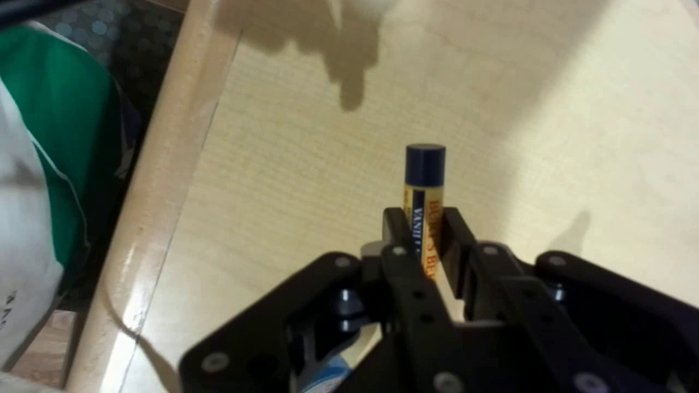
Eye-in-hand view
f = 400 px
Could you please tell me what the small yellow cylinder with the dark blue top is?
It looks like a tube of lip balm.
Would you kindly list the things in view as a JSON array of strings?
["black gripper", "yellow tube with dark blue cap", "light wooden table", "green and white fabric item"]
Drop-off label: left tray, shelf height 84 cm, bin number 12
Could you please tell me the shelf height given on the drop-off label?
84 cm
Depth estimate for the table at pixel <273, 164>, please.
Approximately 23.6 cm.
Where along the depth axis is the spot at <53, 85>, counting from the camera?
Approximately 28.1 cm.
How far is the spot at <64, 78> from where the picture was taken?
Approximately 29.0 cm.
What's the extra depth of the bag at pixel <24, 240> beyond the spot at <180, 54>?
Approximately 4.5 cm.
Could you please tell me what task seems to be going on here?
A black gripper seems to be grasping or picking up a small tube from a wooden surface.
